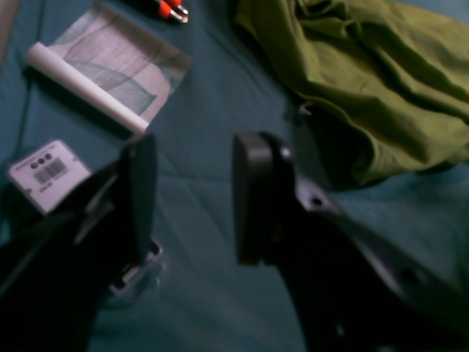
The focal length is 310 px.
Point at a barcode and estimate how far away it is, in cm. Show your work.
Location: (55, 167)
Edges: (37, 180), (62, 163)
Apparent size = √((62 - 37)² + (180 - 163)²) = 30 px
Real size ≈ 2.2 cm
Distance = focal length · real size / apparent size = 310 · 2.2 / 30 = 22.7 cm
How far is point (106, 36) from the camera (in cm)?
30.8
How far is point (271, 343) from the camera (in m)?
0.255
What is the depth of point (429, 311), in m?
0.051
